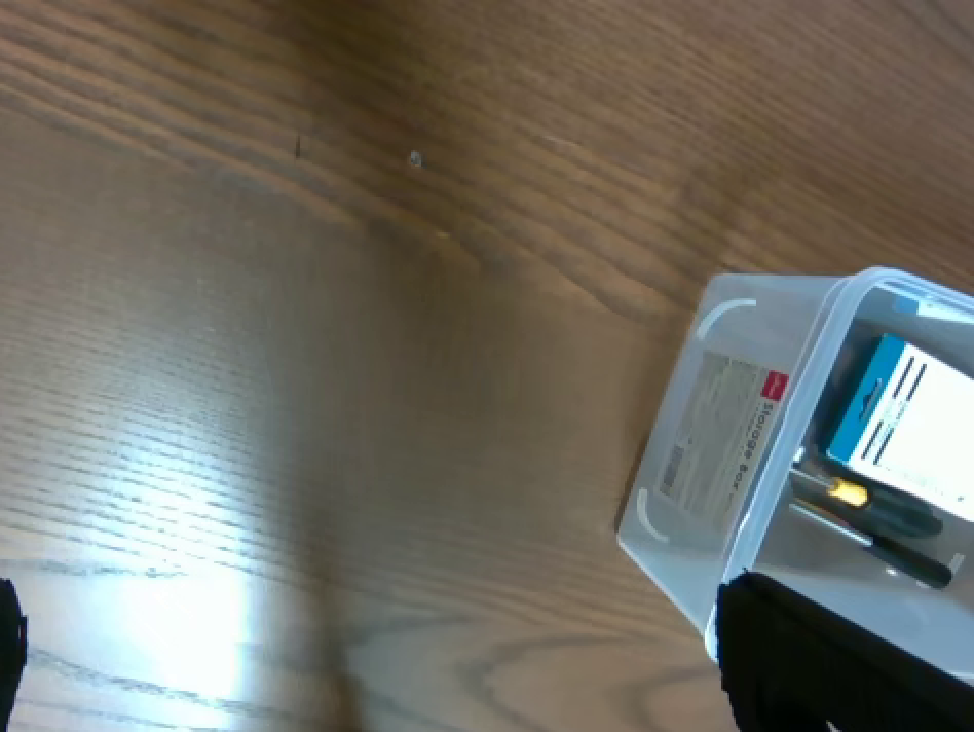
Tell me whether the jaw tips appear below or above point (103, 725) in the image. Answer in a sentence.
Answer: The jaw tips appear above point (103, 725) in the image.
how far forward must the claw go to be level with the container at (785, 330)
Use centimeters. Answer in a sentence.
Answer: The axial distance from the jaws to the container at (785, 330) is 20.3cm.
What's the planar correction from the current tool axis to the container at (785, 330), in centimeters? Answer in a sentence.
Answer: Aligning the claw with the container at (785, 330) in the gripper's frame takes 17.2cm to the right and 4.1cm down.
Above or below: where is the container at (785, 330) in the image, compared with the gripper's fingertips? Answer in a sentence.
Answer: In the image, the container at (785, 330) is above the gripper's fingertips.
